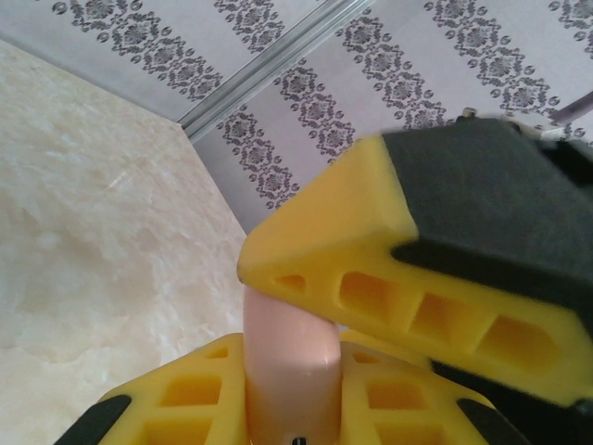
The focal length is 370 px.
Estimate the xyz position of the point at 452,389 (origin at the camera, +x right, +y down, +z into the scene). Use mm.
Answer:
(30, 30, 66)

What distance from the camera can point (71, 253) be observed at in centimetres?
25.8

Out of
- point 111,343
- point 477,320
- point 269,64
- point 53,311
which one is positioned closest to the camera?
point 477,320

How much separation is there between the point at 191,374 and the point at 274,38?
0.64 meters

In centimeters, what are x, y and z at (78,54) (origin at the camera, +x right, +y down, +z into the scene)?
(-25.4, -20.5, 43.2)

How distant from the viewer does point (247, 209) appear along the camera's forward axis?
0.67 meters

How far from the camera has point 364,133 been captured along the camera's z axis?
2.014ft

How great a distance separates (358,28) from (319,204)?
652 mm

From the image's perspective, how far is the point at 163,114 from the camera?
626 millimetres

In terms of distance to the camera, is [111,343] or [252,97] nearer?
[111,343]

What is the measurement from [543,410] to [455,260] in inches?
2.78

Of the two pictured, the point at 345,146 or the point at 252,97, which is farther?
the point at 252,97

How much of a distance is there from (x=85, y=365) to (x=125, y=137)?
0.955ft

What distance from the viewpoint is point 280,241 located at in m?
0.07

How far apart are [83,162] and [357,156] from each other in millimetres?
337

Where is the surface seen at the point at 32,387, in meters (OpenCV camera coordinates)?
(-0.132, 0.083, 0.185)

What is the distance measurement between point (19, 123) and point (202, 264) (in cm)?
21.1

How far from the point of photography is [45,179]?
0.28 meters

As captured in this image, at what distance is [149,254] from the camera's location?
1.103ft

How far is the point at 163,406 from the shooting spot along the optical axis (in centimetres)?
6.3

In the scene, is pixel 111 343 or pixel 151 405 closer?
pixel 151 405

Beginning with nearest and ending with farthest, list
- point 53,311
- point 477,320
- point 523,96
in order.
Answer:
1. point 477,320
2. point 53,311
3. point 523,96

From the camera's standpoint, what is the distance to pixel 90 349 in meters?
0.23
